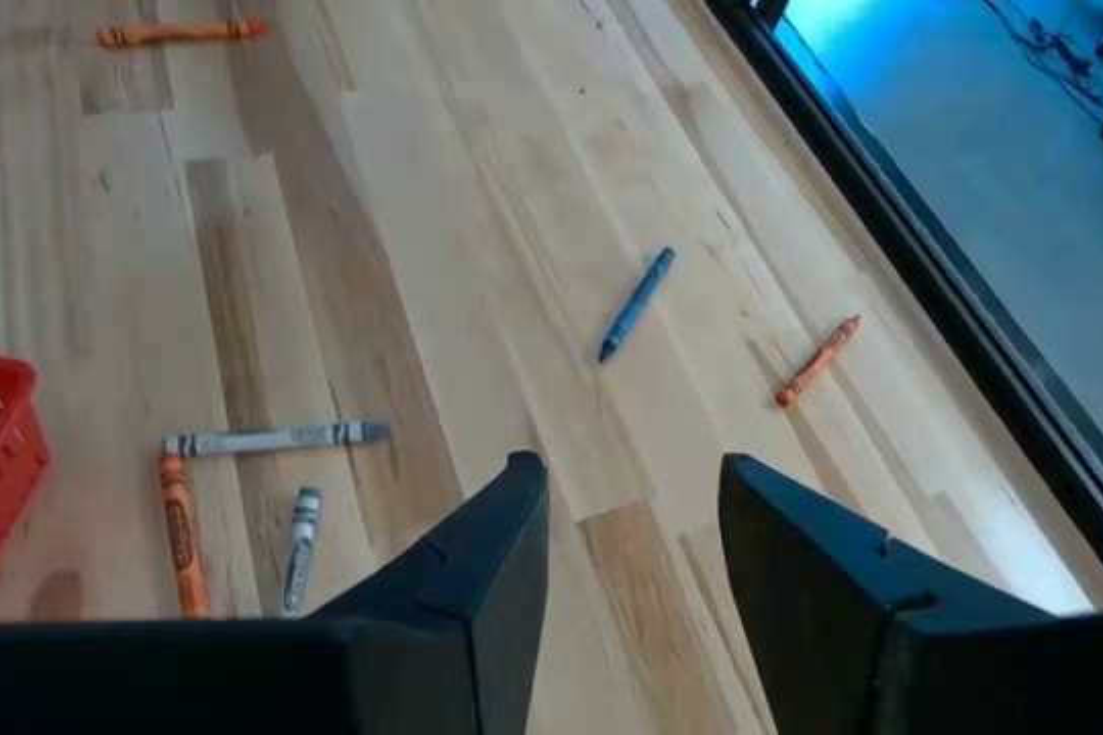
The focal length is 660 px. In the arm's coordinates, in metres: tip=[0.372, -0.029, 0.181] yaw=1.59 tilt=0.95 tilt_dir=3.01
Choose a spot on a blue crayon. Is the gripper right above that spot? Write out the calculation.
Blue crayon: pixel (632, 313)
Where the gripper would land: (512, 665)
Gap right in the image ~ 0.054 m
Gap up in the image ~ 0.181 m
Image right, in the arm's axes = (cos(yaw), sin(yaw)) = (cos(1.59), sin(1.59)) = (-0.019, 1.000)
Image up, in the arm's axes = (-sin(yaw), cos(yaw)) = (-1.000, -0.019)
Move = gap right * image right + gap up * image up = 0.054 * (-0.019, 1.000) + 0.181 * (-1.000, -0.019) = (-0.182, 0.051) m
Target = tip + move = (0.372, -0.029) + (-0.182, 0.051) = (0.190, 0.022) m
Distance to move = sqrt((-0.182)**2 + 0.051**2) = 0.189 m
Lined up (within 0.02 m)? 0.189 >= 0.02, so no
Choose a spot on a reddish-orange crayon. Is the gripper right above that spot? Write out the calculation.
Reddish-orange crayon: pixel (123, 37)
Where the gripper would land: (512, 665)
Gap right in the image ~ -0.250 m
Gap up in the image ~ 0.323 m
Image right, in the arm's axes = (cos(yaw), sin(yaw)) = (cos(1.59), sin(1.59)) = (-0.019, 1.000)
Image up, in the arm's axes = (-sin(yaw), cos(yaw)) = (-1.000, -0.019)
Move = gap right * image right + gap up * image up = -0.250 * (-0.019, 1.000) + 0.323 * (-1.000, -0.019) = (-0.318, -0.256) m
Target = tip + move = (0.372, -0.029) + (-0.318, -0.256) = (0.054, -0.285) m
Distance to move = sqrt((-0.318)**2 + (-0.256)**2) = 0.408 m
Lined up (within 0.02 m)? 0.408 >= 0.02, so no
